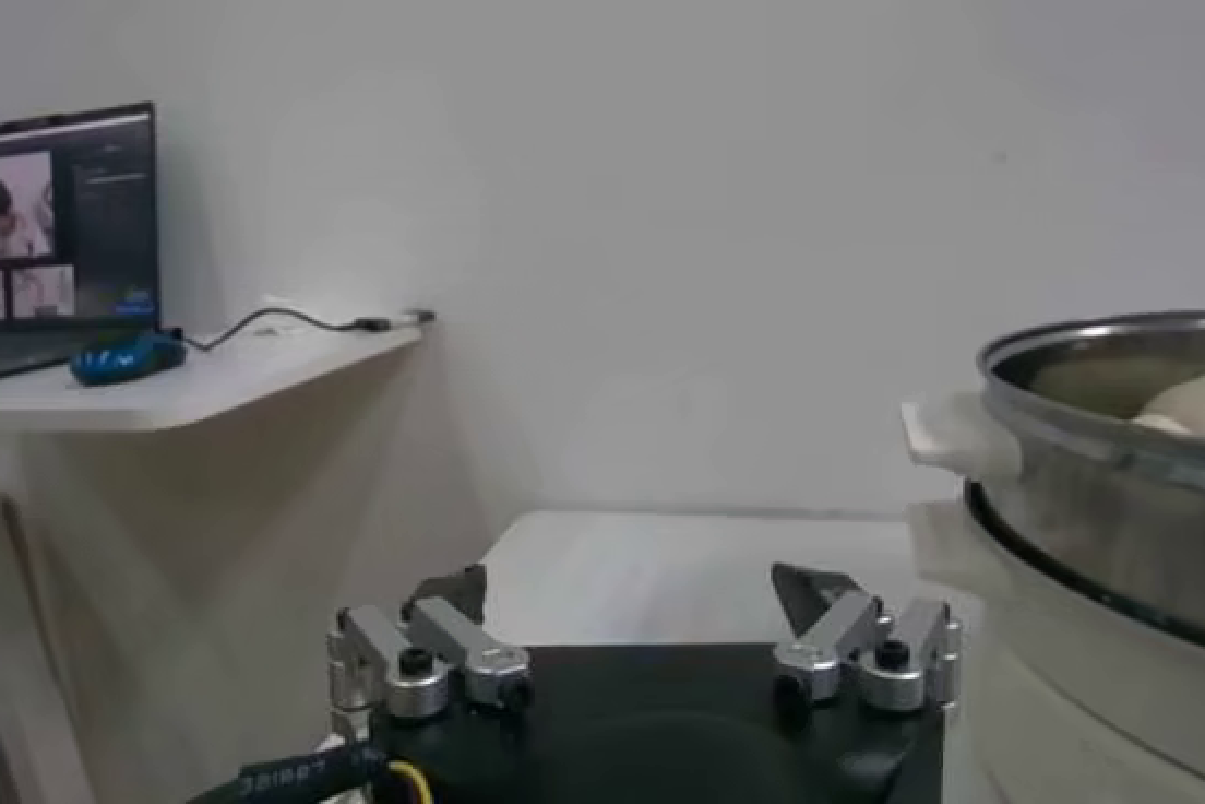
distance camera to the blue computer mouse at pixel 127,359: 54.8 centimeters
